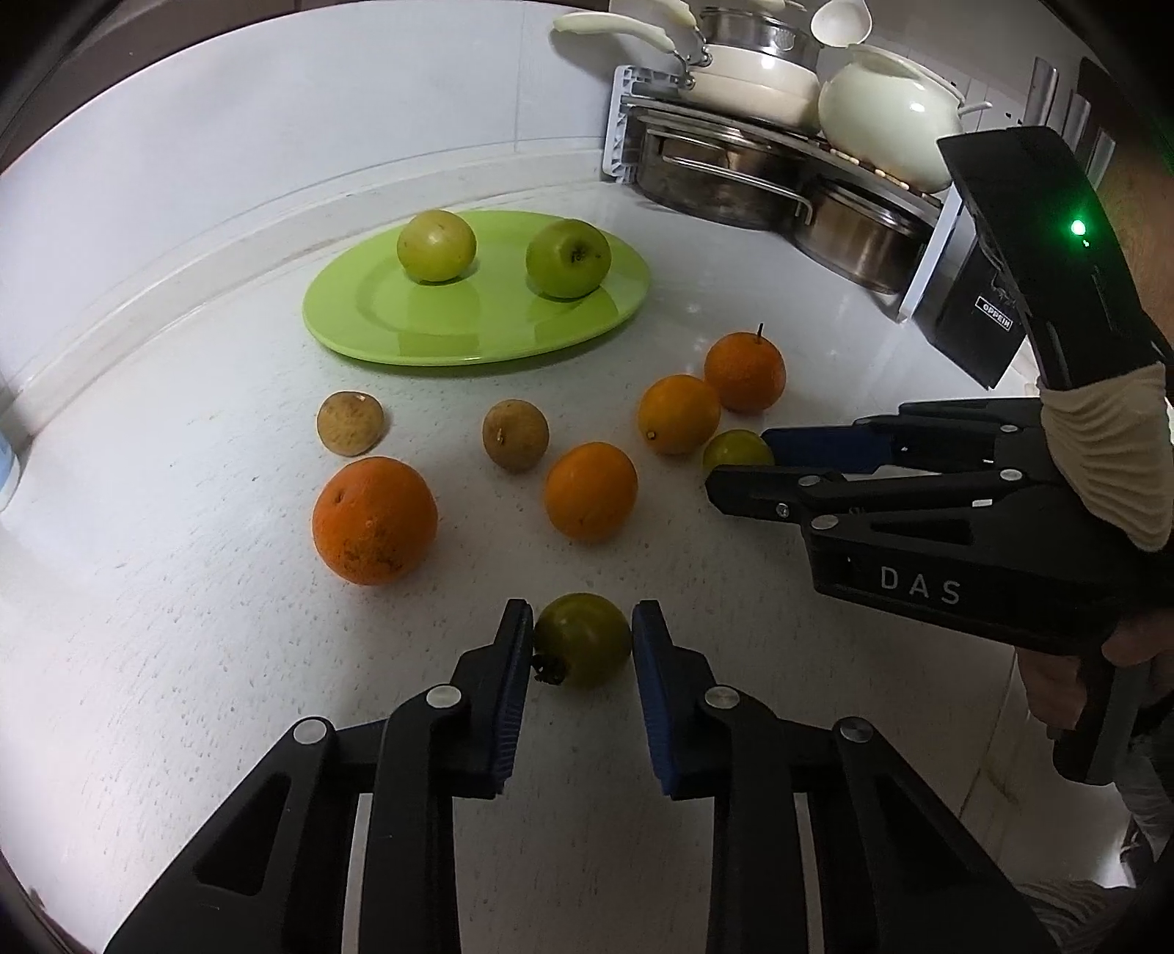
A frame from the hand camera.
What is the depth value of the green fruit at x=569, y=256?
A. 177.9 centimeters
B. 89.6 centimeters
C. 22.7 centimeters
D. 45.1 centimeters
C. 22.7 centimeters

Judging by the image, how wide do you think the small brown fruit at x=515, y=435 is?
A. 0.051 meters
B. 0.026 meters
B. 0.026 meters

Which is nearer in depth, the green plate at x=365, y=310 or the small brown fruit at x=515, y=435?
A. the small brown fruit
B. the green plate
A. the small brown fruit

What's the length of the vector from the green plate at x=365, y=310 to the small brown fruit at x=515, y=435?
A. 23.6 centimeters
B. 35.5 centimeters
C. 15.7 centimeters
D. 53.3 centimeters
C. 15.7 centimeters

